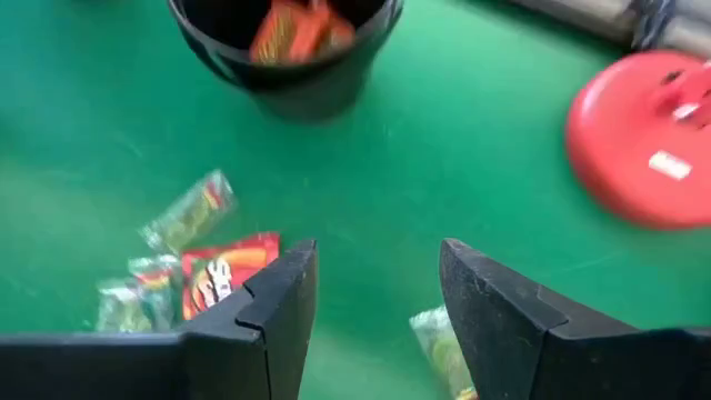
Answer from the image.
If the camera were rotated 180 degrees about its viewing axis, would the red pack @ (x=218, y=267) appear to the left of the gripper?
no
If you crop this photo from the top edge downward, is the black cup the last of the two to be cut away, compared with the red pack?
no
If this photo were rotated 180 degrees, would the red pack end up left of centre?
no
